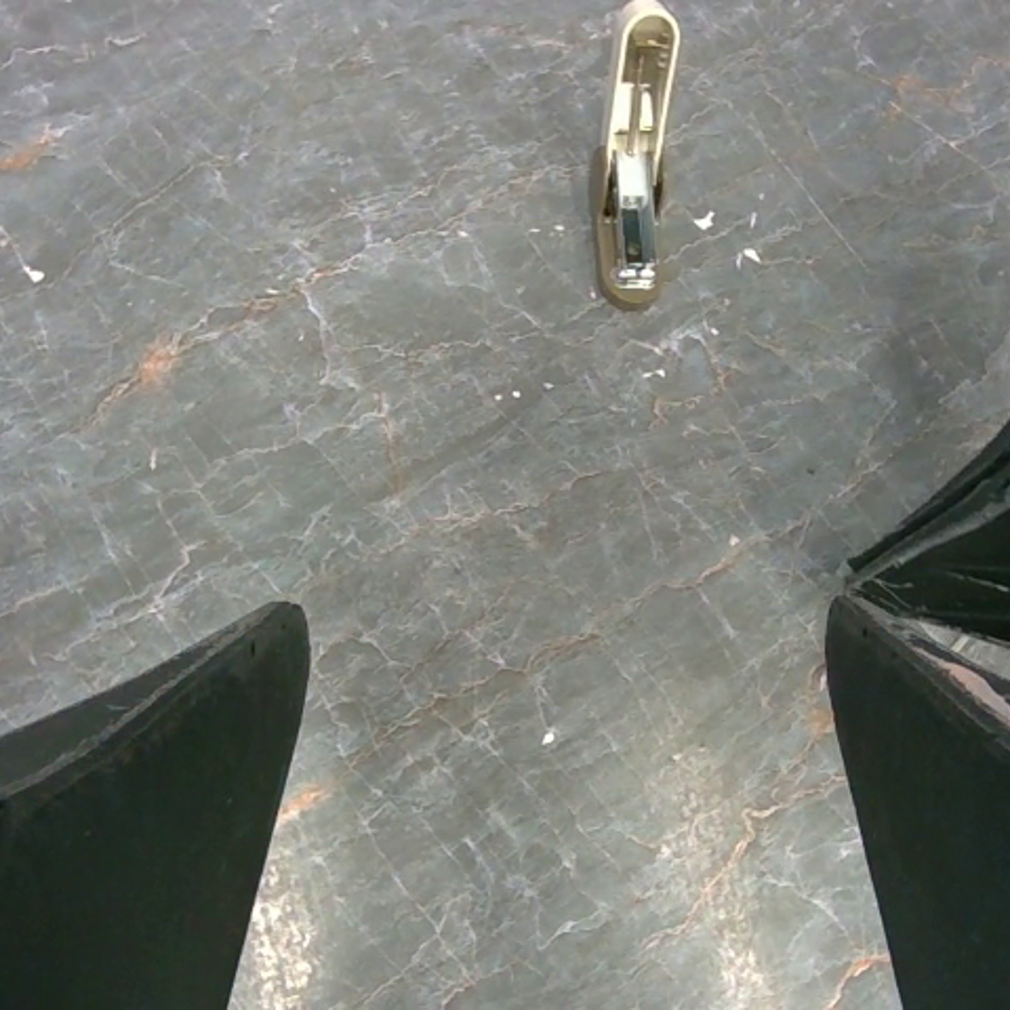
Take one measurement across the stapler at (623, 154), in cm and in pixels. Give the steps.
Actual size ≈ 2.7 cm
Opposite edges: (595, 152), (662, 157)
Apparent size = √((662 − 595)² + (157 − 152)²) = 67 px
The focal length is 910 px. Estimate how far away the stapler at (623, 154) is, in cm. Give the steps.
Distance from the camera = focal length × actual size ÷ apparent size = 910 × 2.7 ÷ 67 = 36.7 cm
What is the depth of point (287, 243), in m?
0.357
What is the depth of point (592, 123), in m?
0.396
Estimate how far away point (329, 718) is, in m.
0.317
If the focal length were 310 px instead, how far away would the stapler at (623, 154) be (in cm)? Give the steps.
Distance from the camera = focal length × actual size ÷ apparent size = 310 × 2.7 ÷ 67 = 12.5 cm
